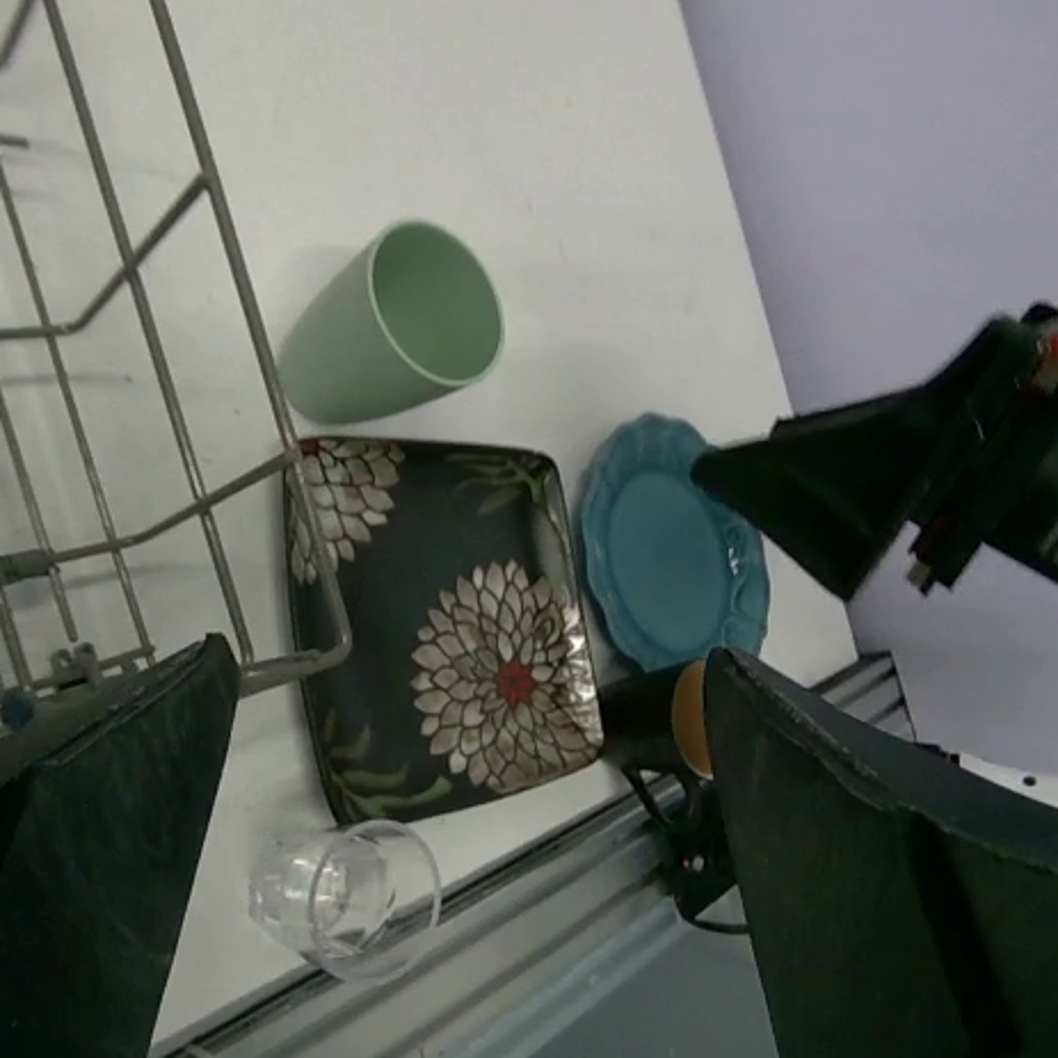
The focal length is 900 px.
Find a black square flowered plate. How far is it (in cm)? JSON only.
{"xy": [455, 707], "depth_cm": 48.5}
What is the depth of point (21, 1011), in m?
0.085
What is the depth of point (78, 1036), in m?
0.096
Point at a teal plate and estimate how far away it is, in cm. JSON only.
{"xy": [675, 560], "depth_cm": 64.3}
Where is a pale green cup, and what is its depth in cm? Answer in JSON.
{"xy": [346, 371], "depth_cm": 41.3}
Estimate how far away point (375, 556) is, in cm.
47.0
